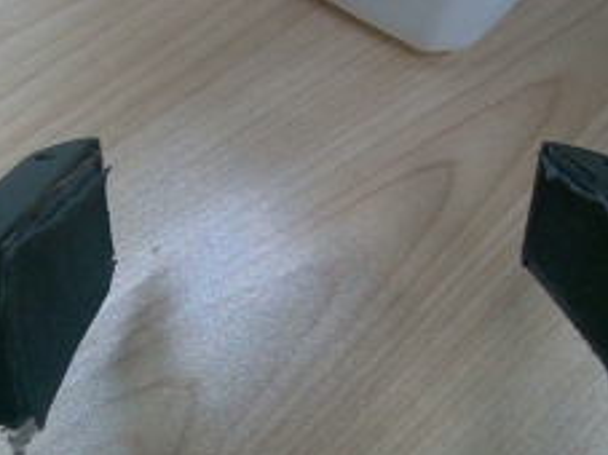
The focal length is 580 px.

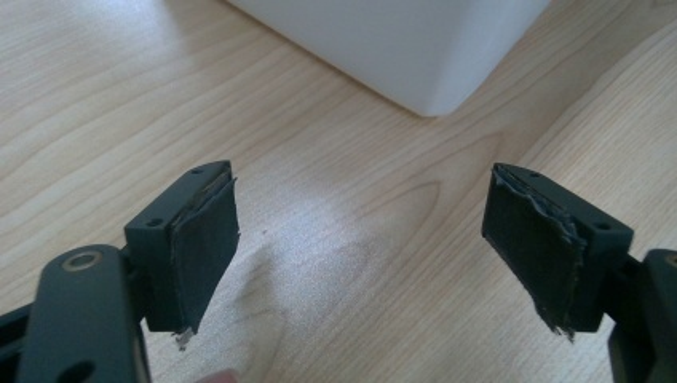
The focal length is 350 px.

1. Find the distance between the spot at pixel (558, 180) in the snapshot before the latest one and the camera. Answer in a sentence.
The camera is separated from the spot at pixel (558, 180) in the snapshot before the latest one by 3.7 inches.
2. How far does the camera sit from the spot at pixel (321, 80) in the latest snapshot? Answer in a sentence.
The spot at pixel (321, 80) in the latest snapshot sits 6.4 inches from the camera.
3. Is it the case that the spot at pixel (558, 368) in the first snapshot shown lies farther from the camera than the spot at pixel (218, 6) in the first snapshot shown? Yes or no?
no
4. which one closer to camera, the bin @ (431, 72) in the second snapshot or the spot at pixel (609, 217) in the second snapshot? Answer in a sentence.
For the bin @ (431, 72) in the second snapshot versus the spot at pixel (609, 217) in the second snapshot, closer to the camera is the spot at pixel (609, 217) in the second snapshot.
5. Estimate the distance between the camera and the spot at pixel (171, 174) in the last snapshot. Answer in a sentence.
From where the picture was taken, the spot at pixel (171, 174) in the last snapshot is about 5.5 inches away.
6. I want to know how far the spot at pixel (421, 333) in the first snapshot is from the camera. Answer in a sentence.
The distance between the camera and the spot at pixel (421, 333) in the first snapshot comes out to 4.9 inches.
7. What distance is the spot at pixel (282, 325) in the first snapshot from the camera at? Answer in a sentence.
The range from the camera to the spot at pixel (282, 325) in the first snapshot is 4.8 inches.
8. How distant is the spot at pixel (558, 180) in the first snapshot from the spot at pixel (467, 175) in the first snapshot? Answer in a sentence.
The distance separating the spot at pixel (467, 175) in the first snapshot and the spot at pixel (558, 180) in the first snapshot is roughly 1.8 inches.
